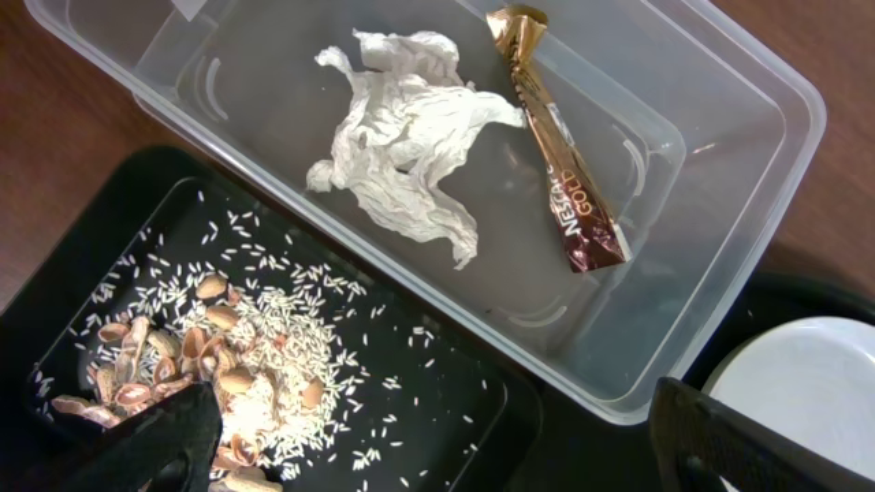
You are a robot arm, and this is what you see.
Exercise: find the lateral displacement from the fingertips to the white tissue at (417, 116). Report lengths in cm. left 1.1 centimetres
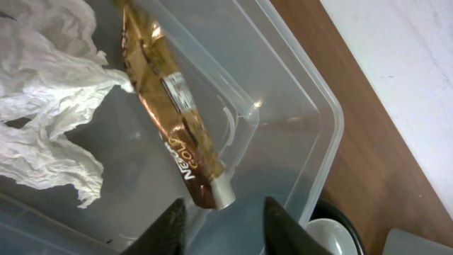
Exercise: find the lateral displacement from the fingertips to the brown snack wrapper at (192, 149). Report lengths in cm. left 2.5 centimetres
